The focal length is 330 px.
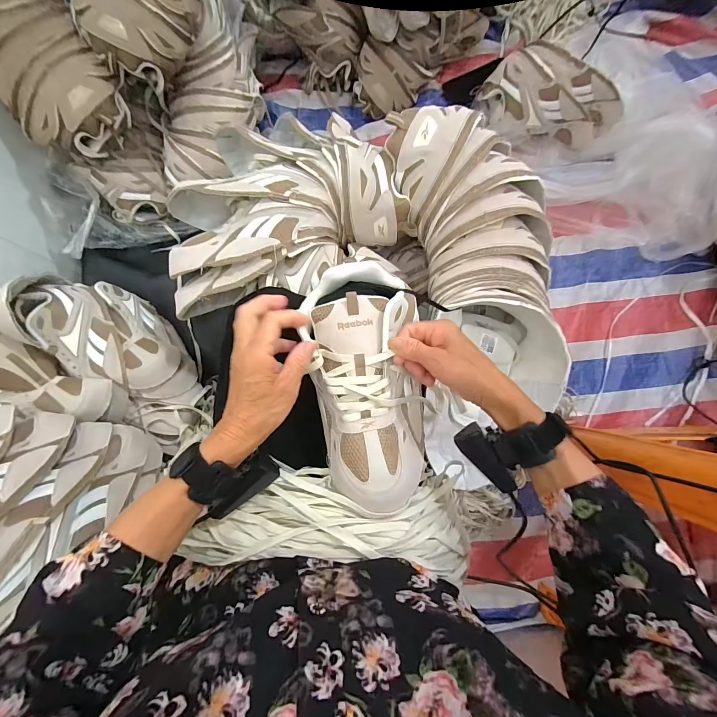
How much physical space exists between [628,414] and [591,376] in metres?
0.11

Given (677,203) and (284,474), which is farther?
(677,203)

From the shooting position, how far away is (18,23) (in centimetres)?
47.2

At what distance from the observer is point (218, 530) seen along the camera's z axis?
1.082ft

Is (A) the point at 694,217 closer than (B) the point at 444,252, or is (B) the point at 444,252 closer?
(B) the point at 444,252

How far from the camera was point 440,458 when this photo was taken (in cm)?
46.7

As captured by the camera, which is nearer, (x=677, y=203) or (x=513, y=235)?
(x=513, y=235)

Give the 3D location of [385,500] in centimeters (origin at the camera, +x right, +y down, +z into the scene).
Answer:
(2.6, 14.2, 33.1)

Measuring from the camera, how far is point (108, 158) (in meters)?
0.60

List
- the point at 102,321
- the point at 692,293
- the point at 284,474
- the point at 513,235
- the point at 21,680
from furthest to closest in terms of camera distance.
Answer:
the point at 692,293
the point at 102,321
the point at 513,235
the point at 284,474
the point at 21,680

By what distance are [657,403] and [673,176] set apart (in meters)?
0.43

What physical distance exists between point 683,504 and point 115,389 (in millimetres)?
796

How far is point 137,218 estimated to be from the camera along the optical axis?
66.9 centimetres

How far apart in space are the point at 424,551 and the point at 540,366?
283 millimetres

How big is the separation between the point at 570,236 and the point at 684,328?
0.29m

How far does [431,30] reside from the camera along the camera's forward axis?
66.0cm

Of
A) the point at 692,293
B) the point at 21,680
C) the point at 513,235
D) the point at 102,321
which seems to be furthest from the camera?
the point at 692,293

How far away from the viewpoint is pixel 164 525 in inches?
10.04

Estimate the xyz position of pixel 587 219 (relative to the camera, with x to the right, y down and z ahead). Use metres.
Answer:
(0.482, -0.293, 0.709)

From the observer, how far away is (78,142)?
1.776ft

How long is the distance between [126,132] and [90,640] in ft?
2.47

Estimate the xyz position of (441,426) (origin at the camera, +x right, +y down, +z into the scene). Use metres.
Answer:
(0.116, 0.095, 0.466)

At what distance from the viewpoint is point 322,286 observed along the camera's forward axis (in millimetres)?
394
